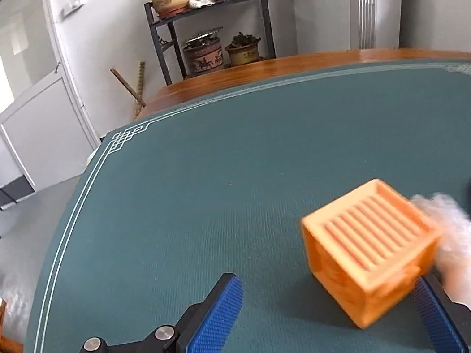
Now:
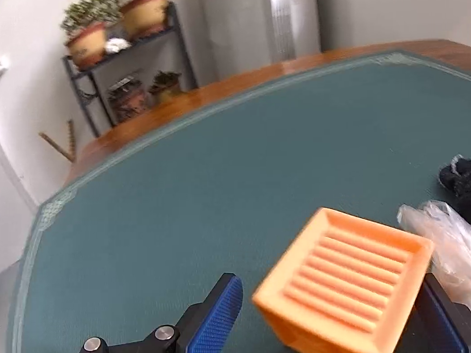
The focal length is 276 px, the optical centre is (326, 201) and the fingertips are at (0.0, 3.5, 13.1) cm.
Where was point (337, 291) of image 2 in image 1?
[362, 238]
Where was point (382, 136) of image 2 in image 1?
[435, 136]
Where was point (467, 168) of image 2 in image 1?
out of view
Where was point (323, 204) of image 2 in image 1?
[372, 178]
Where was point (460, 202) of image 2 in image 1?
out of view
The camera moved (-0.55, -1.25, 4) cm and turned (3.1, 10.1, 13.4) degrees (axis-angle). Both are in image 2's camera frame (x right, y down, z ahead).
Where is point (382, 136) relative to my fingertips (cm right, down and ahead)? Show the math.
In image 1: (435, 136)
Lens distortion: too large to triangulate
Estimated depth ≈ 25.6 cm
Right of the camera ≈ 5.4 cm
Down from the camera ≈ -6.3 cm
From the fingertips = (right, down, depth) − fingertips = (5.4, -6.3, 25.6) − (0.0, 3.5, 13.1) = (5.4, -9.8, 12.5) cm
Between the fingers? no
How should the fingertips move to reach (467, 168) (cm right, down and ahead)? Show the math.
In image 1: out of view, so can't triangulate
Estimated depth ≈ 17.3 cm
Right of the camera ≈ 9.8 cm
Down from the camera ≈ -2.3 cm
From the fingertips = (right, down, depth) − fingertips = (9.8, -2.3, 17.3) − (0.0, 3.5, 13.1) = (9.8, -5.8, 4.2) cm
Between the fingers? no
